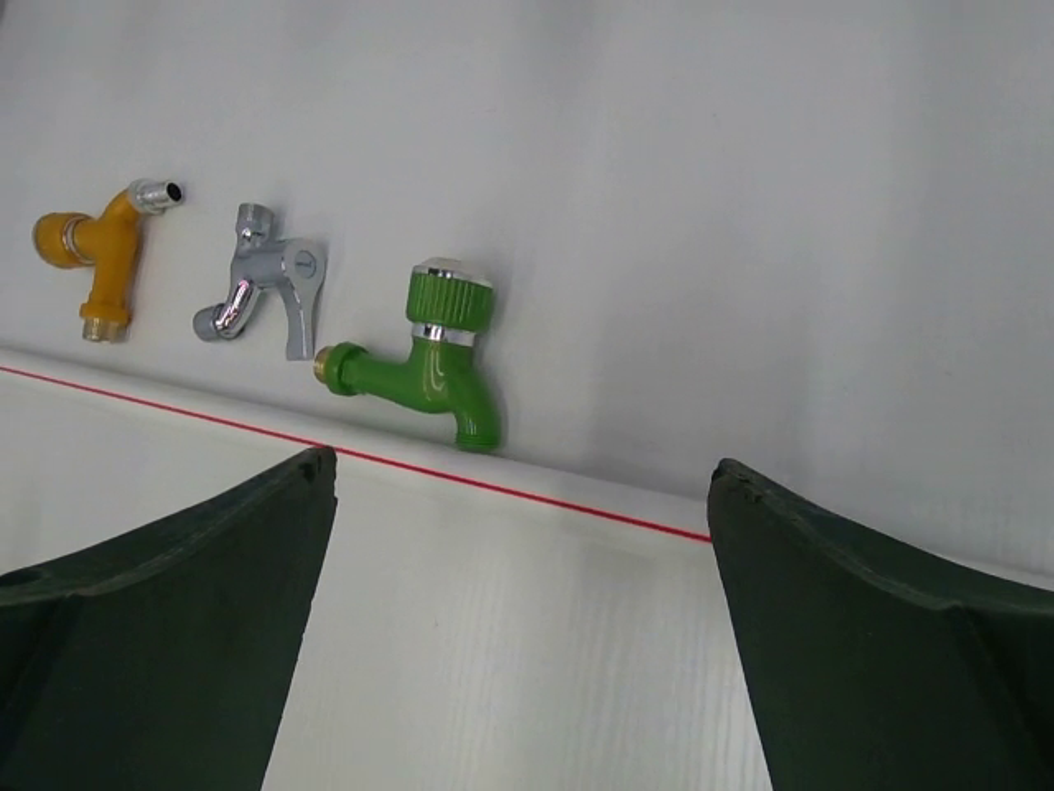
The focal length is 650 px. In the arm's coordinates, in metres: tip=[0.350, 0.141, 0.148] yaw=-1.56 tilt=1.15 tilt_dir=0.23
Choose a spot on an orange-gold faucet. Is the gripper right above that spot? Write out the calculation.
Orange-gold faucet: at (71, 239)
Where the gripper would land: (647, 501)
Offset right in the picture ≈ -0.376 m
Offset up in the picture ≈ 0.179 m
Picture right, in the arm's axes = (cos(yaw), sin(yaw)) = (cos(-1.56), sin(-1.56)) = (0.011, -1.000)
Picture up, in the arm's axes = (-sin(yaw), cos(yaw)) = (1.000, 0.011)
Move = offset right · picture right + offset up · picture up = -0.376 · (0.011, -1.000) + 0.179 · (1.000, 0.011) = (0.175, 0.378) m
Goal = tip + move = (0.350, 0.141) + (0.175, 0.378) = (0.525, 0.519) m
Distance to move = √(0.175² + 0.378²) = 0.417 m
Lined up (within 0.02 m)? 0.417 ≥ 0.02, so no
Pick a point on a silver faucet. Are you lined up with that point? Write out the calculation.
Silver faucet: at (287, 264)
Where the gripper would land: (647, 501)
Offset right in the picture ≈ -0.185 m
Offset up in the picture ≈ 0.127 m
Picture right, in the arm's axes = (cos(yaw), sin(yaw)) = (cos(-1.56), sin(-1.56)) = (0.011, -1.000)
Picture up, in the arm's axes = (-sin(yaw), cos(yaw)) = (1.000, 0.011)
Move = offset right · picture right + offset up · picture up = -0.185 · (0.011, -1.000) + 0.127 · (1.000, 0.011) = (0.125, 0.186) m
Goal = tip + move = (0.350, 0.141) + (0.125, 0.186) = (0.475, 0.327) m
Distance to move = √(0.125² + 0.186²) = 0.224 m
Lined up (within 0.02 m)? 0.224 ≥ 0.02, so no
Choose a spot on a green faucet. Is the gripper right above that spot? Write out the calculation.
Green faucet: at (437, 379)
Where the gripper would land: (647, 501)
Offset right in the picture ≈ -0.092 m
Offset up in the picture ≈ 0.056 m
Picture right, in the arm's axes = (cos(yaw), sin(yaw)) = (cos(-1.56), sin(-1.56)) = (0.011, -1.000)
Picture up, in the arm's axes = (-sin(yaw), cos(yaw)) = (1.000, 0.011)
Move = offset right · picture right + offset up · picture up = -0.092 · (0.011, -1.000) + 0.056 · (1.000, 0.011) = (0.055, 0.093) m
Goal = tip + move = (0.350, 0.141) + (0.055, 0.093) = (0.405, 0.234) m
Distance to move = √(0.055² + 0.093²) = 0.108 m
Lined up (within 0.02 m)? 0.108 ≥ 0.02, so no
